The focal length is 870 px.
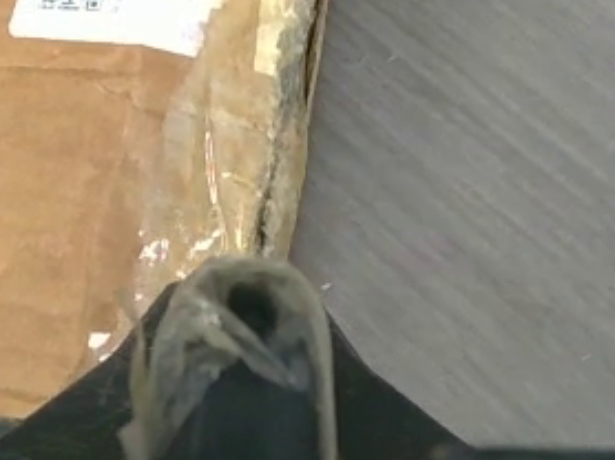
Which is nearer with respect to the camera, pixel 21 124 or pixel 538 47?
pixel 21 124

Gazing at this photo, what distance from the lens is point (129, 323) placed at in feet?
0.57

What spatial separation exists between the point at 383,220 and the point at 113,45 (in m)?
0.10

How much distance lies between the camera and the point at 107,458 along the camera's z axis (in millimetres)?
78

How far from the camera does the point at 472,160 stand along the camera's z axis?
0.864 ft

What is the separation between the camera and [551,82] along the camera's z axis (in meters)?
0.27

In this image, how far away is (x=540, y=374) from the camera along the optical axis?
0.25 m

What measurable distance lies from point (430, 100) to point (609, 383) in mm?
97

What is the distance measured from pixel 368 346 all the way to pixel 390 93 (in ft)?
0.26

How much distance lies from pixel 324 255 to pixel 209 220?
0.08 meters

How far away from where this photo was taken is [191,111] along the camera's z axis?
0.605ft

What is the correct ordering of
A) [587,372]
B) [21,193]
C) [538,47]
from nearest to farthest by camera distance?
[21,193] → [587,372] → [538,47]

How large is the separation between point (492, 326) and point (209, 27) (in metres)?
0.12

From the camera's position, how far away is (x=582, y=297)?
25.3 centimetres

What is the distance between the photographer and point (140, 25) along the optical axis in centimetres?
19.1

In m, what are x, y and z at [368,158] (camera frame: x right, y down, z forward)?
(0.018, -0.022, 0.264)

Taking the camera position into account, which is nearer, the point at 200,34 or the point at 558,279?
the point at 200,34

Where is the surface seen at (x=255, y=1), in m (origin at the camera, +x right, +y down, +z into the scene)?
(-0.012, -0.051, 0.192)

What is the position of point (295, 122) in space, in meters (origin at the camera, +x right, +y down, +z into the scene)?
(-0.003, -0.025, 0.203)

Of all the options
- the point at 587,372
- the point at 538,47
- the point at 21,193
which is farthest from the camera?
the point at 538,47

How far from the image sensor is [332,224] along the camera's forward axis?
0.848 ft

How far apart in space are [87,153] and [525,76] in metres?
0.15

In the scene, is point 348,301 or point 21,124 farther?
point 348,301
